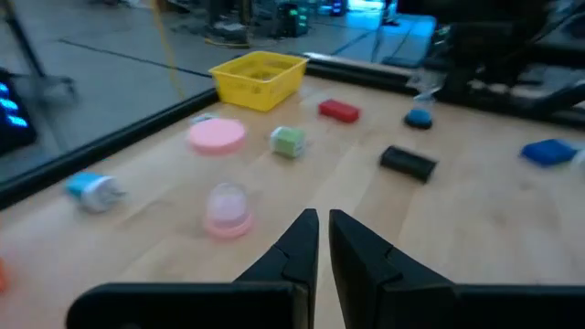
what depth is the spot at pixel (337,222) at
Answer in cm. It's about 9.3cm away.
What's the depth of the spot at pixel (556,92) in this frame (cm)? I'd say 47.2cm.
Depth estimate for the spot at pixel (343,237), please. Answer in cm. The camera is 8.5cm from the spot at pixel (343,237).
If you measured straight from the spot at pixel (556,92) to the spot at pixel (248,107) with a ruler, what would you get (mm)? Looks like 499mm.
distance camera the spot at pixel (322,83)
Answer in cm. Roughly 60.8cm.
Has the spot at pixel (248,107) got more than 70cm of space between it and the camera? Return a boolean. False
